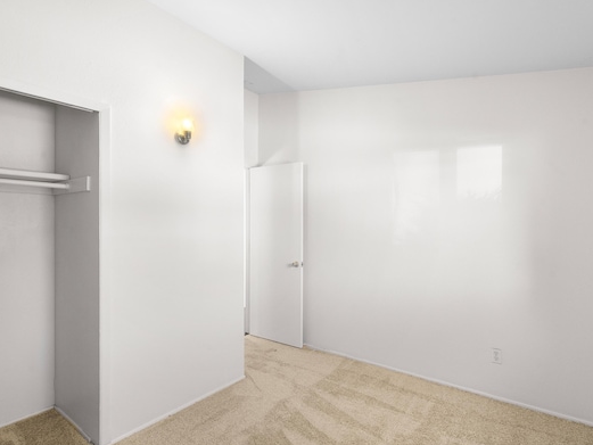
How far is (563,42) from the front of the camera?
251 centimetres

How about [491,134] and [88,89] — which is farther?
[491,134]

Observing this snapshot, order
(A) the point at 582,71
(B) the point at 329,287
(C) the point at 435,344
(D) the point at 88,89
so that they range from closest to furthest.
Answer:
(D) the point at 88,89, (A) the point at 582,71, (C) the point at 435,344, (B) the point at 329,287

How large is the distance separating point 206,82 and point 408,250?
228 centimetres

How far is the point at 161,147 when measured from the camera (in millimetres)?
2605

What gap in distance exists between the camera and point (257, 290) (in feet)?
14.3

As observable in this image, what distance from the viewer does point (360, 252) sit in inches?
149

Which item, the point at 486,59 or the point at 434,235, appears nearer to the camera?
the point at 486,59

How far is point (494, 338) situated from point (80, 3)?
375 centimetres

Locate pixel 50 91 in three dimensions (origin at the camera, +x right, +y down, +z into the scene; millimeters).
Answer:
(-1318, -701, 2048)

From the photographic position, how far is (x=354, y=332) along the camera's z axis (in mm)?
3837

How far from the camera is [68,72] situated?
2125 mm

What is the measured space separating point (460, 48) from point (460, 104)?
2.01 ft

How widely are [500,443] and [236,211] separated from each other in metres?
2.53

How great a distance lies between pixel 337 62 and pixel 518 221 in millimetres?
1979

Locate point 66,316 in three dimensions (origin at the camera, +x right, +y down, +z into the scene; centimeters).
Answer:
(-158, 65, 260)

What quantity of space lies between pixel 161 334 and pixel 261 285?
178 centimetres

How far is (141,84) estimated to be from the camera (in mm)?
2491

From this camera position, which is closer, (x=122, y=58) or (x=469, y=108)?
(x=122, y=58)

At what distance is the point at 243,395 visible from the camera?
2977 mm

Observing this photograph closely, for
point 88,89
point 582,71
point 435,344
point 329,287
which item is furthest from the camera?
point 329,287

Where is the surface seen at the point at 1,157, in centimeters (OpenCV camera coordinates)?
(-188, -41, 244)

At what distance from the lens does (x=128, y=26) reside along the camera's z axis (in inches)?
94.3
